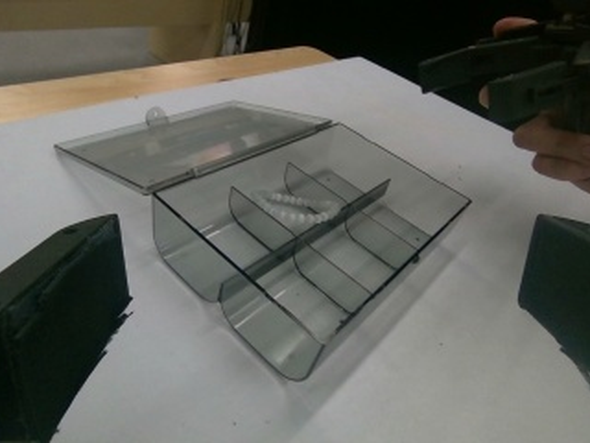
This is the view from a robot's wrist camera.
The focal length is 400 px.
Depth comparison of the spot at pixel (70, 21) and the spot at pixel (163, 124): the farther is the spot at pixel (70, 21).
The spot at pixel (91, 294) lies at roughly 0.070 meters from the camera.
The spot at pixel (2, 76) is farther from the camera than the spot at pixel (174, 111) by 1.228 meters.
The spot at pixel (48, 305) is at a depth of 0.059 meters.
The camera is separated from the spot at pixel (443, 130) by 0.494 meters.
